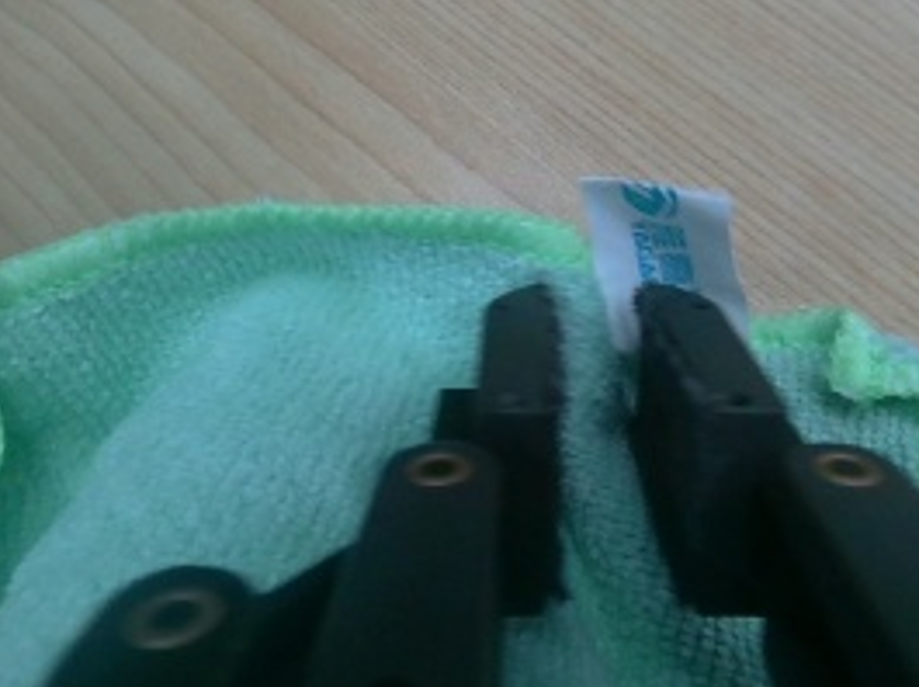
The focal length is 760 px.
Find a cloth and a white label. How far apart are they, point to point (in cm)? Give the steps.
Cloth: pixel (230, 359), depth ~ 9.4 cm
White label: pixel (657, 237), depth ~ 9.7 cm
Offset across the image ~ 5.6 cm
Depth offset = 9.7 - 9.4 = 0.3 cm
Distance = sqrt(offset across the image**2 + depth offset**2) = sqrt(5.6**2 + 0.3**2) = 5.6 cm
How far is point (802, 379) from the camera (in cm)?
9.2
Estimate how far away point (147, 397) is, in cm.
9.2
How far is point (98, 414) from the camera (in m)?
0.092
